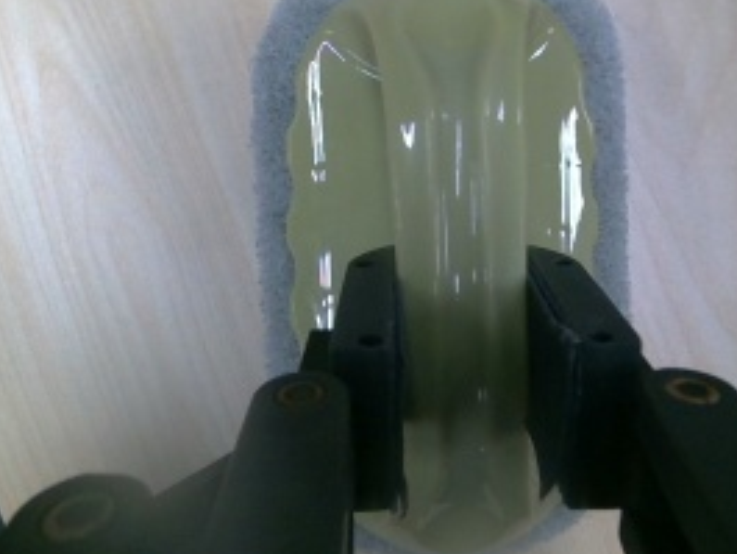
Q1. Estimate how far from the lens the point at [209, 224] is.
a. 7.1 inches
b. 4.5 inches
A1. a

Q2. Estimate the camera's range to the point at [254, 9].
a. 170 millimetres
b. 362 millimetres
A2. a

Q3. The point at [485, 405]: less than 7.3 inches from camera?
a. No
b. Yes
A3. b

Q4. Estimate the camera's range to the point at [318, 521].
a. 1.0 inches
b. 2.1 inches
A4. b

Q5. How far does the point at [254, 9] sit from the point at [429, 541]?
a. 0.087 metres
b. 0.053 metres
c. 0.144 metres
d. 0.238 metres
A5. c

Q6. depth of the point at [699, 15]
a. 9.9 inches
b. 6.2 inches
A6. b

